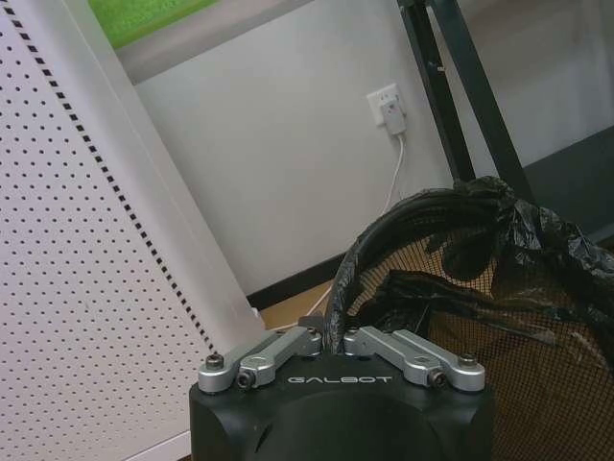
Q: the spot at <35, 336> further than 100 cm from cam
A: No.
